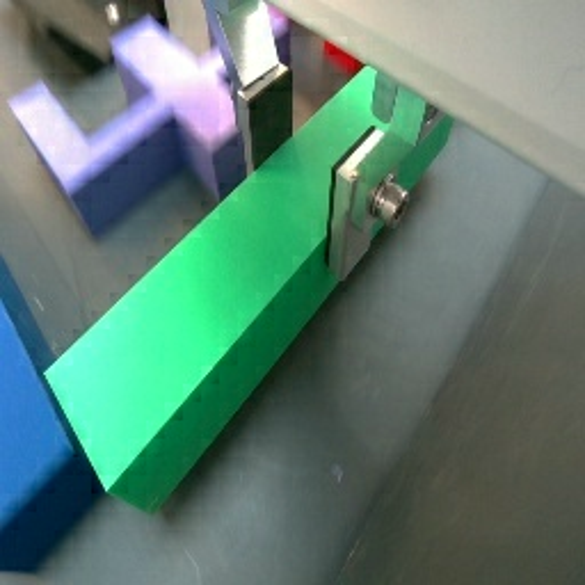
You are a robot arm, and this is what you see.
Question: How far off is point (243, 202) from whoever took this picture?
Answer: Its depth is about 15.0cm.

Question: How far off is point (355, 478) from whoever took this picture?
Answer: Its depth is about 14.6cm.

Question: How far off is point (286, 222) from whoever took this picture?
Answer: Its depth is about 14.5cm.

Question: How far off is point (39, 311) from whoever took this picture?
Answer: Its depth is about 17.9cm.

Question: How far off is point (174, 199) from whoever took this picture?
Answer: Its depth is about 20.7cm.

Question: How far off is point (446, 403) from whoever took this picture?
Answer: Its depth is about 14.4cm.

